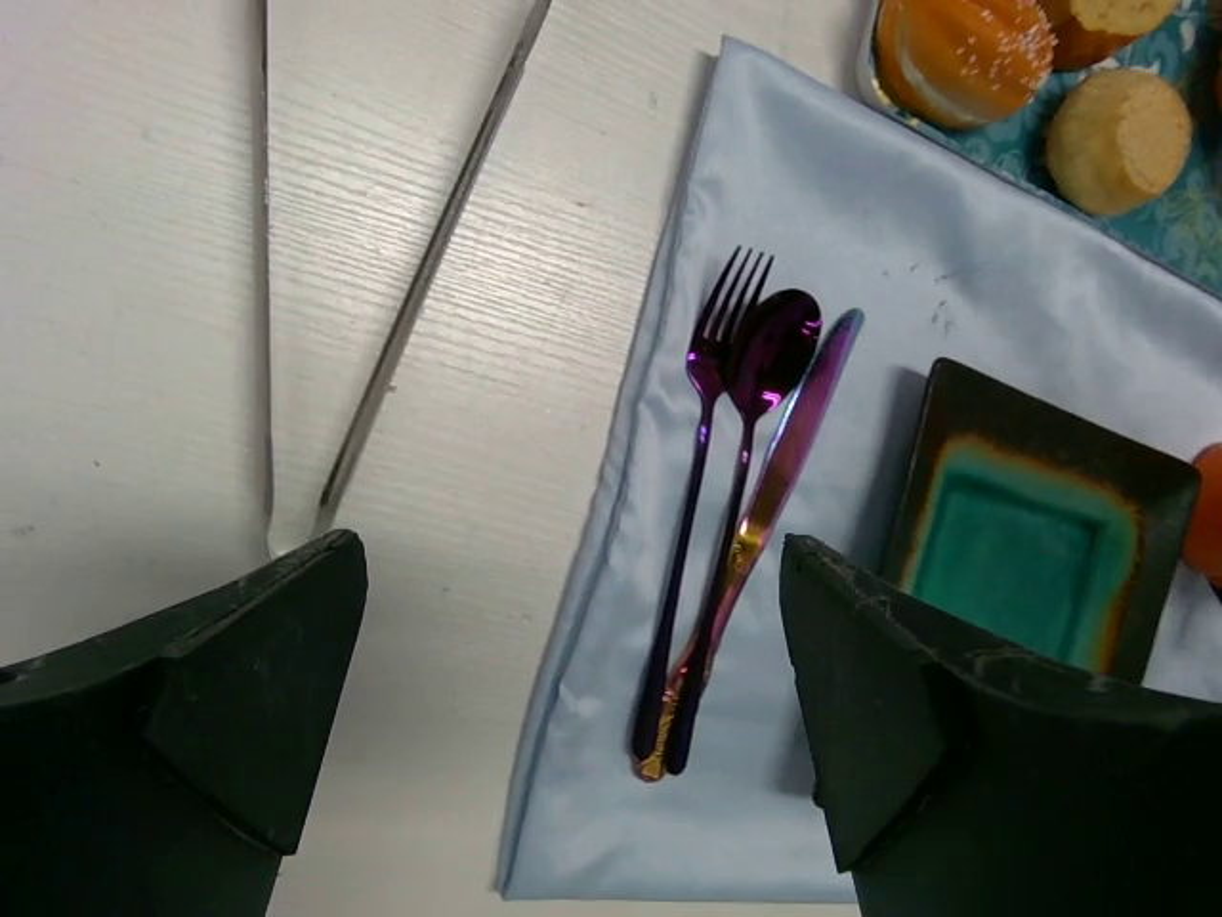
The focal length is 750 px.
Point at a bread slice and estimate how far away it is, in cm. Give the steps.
Pixel: (1121, 128)
Edges: (1070, 94), (1166, 189)
Apparent span = √((1166 − 1070)² + (189 − 94)²) = 135 px
Physical span ≈ 6.4 cm
Depth = focal length × physical span ÷ apparent span = 750 × 6.4 ÷ 135 = 35.6 cm
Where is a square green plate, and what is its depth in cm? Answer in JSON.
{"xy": [1041, 524], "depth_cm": 38.2}
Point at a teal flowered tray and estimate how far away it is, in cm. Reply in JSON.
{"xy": [1173, 230], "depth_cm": 40.4}
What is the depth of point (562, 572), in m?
0.297
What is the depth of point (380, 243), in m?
0.259
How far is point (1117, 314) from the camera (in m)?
0.387
